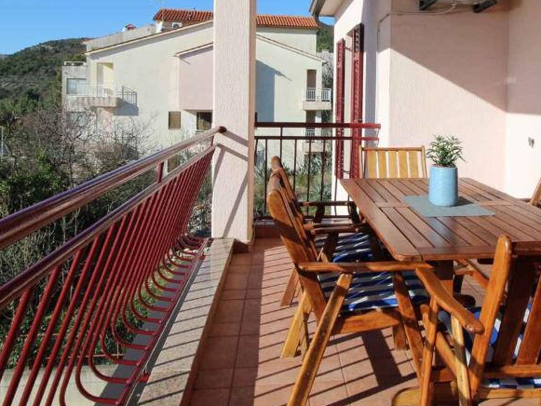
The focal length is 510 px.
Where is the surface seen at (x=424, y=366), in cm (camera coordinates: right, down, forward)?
(54, 57, 184)

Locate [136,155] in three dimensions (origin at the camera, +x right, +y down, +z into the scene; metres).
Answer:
(-4.52, -1.61, 17.06)

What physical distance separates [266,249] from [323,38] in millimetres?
28898

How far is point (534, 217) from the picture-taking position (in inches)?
91.0

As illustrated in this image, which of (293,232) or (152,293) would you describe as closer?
(293,232)

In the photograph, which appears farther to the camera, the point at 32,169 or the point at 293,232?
the point at 32,169

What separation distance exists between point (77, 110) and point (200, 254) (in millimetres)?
19111

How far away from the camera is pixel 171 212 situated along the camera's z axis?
2645 millimetres

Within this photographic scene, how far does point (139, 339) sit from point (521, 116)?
11.0 feet

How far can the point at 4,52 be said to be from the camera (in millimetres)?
33469

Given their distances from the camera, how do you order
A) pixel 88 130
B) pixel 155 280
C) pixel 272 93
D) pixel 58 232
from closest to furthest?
pixel 155 280
pixel 58 232
pixel 88 130
pixel 272 93

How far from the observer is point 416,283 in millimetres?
2163

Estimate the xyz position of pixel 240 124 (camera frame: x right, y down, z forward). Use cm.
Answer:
(-22, -60, 378)

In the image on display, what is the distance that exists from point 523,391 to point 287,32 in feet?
83.6

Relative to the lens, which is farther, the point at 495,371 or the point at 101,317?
the point at 101,317

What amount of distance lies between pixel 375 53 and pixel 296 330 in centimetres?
323

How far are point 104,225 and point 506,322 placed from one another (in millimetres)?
1135

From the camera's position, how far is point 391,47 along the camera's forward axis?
13.4 ft

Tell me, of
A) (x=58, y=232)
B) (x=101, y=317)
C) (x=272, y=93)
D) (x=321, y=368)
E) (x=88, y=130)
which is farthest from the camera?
(x=272, y=93)

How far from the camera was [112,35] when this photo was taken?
27328 mm

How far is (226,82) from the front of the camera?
3714mm

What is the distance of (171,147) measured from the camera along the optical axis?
238 centimetres

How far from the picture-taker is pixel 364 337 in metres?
2.55
